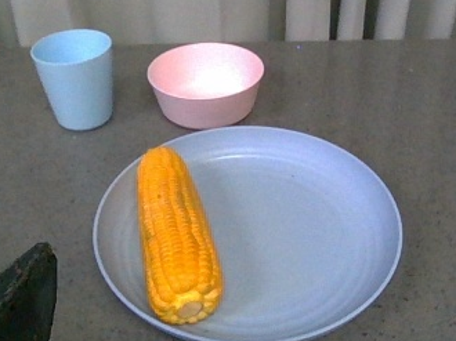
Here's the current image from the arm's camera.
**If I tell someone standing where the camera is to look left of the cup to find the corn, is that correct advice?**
no

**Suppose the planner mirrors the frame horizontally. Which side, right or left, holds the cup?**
right

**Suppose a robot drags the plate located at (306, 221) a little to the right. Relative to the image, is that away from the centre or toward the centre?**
away from the centre

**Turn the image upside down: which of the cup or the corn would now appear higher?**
the corn

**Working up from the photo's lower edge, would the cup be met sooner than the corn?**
no

